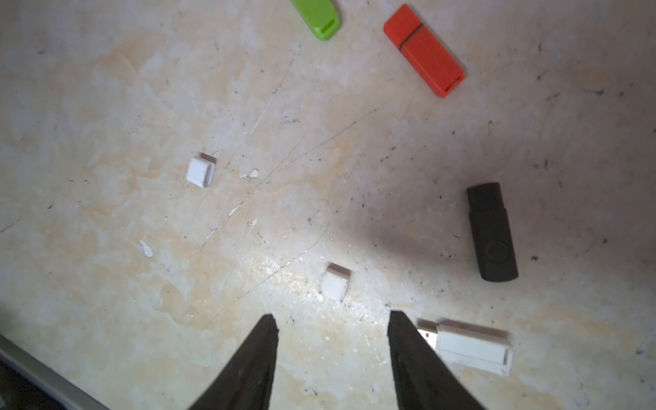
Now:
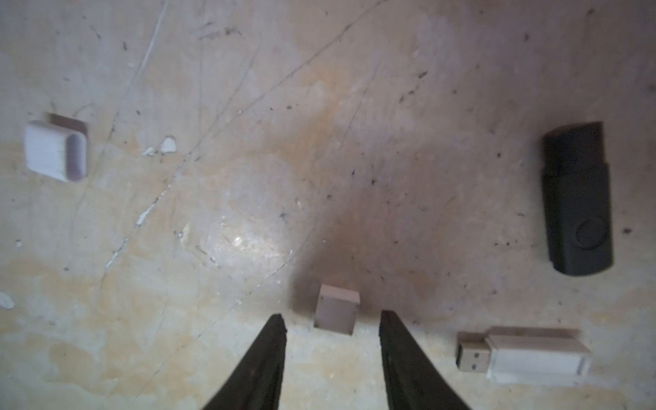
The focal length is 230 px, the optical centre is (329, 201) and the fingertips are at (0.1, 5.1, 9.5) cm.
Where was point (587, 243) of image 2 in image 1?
[497, 258]
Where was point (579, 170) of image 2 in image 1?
[486, 209]
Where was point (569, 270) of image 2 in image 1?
[488, 277]
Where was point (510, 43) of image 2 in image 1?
[444, 135]
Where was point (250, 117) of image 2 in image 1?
[299, 163]
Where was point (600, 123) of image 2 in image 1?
[498, 183]
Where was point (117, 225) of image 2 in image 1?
[218, 214]
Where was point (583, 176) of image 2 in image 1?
[488, 213]
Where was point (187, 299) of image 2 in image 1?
[246, 266]
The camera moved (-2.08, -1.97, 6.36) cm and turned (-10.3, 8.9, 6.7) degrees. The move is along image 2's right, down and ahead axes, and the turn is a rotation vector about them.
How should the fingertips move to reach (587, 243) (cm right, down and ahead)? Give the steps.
Same point in image 1: (497, 258)
Lens distortion: small
Corrected for the turn = (497, 258) rotated by (10.3, -8.9, -6.7) degrees = (447, 197)
Parallax in x = 447 - 587 = -140 px
Pixels from centre = 447 - 329 = 118 px
Depth = (focal length * move right - pixels from centre * move ahead) / parallax = (230 * (-2.08) - 118 * 6.36) / (-140) = (-478.4 - 750.48) / (-140) = -1228.88 / (-140) = 8.8 cm
Right of the camera = (x - centre x) * depth / focal length = (587 - 329) * 8.8 / 230 = 9.9 cm
Down from the camera = (y - centre y) * depth / focal length = (243 - 201) * 8.8 / 230 = 1.6 cm
From the fingertips = (right, down, depth) - fingertips = (9.9, 1.6, 8.8) - (0.1, 5.1, 9.5) = (9.8, -3.5, -0.7) cm
Is that point where the fingertips would close? no
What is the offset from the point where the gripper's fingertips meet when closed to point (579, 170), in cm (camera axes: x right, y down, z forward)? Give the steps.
Same point in image 1: (486, 209)
Lens distortion: small
Corrected for the turn = (486, 209) rotated by (10.3, -8.9, -6.7) degrees = (438, 153)
Parallax in x = 438 - 579 = -141 px
Pixels from centre = 438 - 329 = 109 px
Depth = (focal length * move right - pixels from centre * move ahead) / parallax = (230 * (-2.08) - 109 * 6.36) / (-141) = (-478.4 - 693.24) / (-141) = -1171.64 / (-141) = 8.3 cm
Right of the camera = (x - centre x) * depth / focal length = (579 - 329) * 8.3 / 230 = 9.0 cm
Down from the camera = (y - centre y) * depth / focal length = (170 - 201) * 8.3 / 230 = -1.1 cm
From the fingertips = (right, down, depth) - fingertips = (9.0, -1.1, 8.3) - (0.1, 5.1, 9.5) = (8.9, -6.2, -1.2) cm
Is that point where the fingertips would close? no
